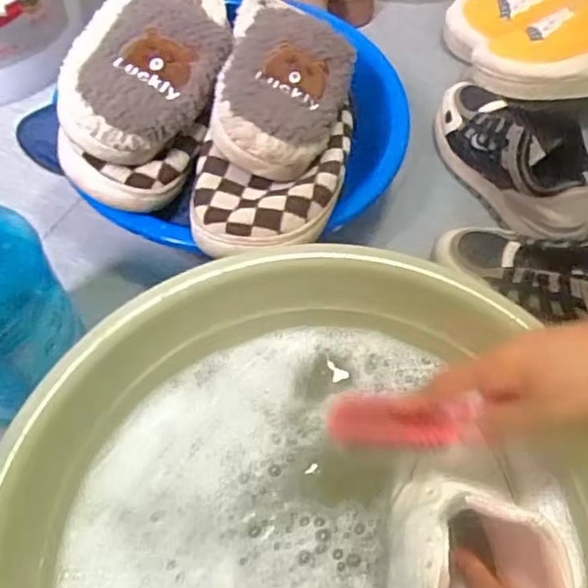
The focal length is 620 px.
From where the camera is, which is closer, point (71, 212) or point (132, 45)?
point (132, 45)

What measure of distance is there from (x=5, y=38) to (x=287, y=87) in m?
0.347

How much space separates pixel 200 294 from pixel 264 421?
106 millimetres

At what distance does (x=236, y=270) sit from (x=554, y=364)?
23.0cm

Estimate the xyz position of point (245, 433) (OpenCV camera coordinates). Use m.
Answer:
(-0.035, 0.102, 0.461)

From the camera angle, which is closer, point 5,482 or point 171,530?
point 5,482

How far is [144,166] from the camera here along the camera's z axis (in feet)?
1.786

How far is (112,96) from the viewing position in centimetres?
50.5

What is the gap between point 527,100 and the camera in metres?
0.696

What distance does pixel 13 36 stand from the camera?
680 mm

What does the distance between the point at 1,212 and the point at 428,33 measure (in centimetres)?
61.2

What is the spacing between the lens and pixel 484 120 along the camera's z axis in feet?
2.212

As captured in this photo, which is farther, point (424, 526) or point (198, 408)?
point (198, 408)

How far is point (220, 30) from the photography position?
1.769 feet

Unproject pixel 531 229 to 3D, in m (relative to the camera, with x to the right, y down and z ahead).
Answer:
(0.248, -0.067, 0.630)

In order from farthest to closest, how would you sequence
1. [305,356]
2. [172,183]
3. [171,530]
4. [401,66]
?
[401,66]
[172,183]
[305,356]
[171,530]

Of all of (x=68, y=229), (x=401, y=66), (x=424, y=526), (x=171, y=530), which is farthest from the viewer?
(x=401, y=66)

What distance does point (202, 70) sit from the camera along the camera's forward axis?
540 mm

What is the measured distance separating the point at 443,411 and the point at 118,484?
0.230 metres

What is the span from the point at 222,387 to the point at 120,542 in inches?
4.93

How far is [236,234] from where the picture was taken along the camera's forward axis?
494 mm

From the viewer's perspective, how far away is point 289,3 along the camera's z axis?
2.212 feet

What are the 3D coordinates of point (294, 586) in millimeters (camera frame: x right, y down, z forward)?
(1, 193, 413)
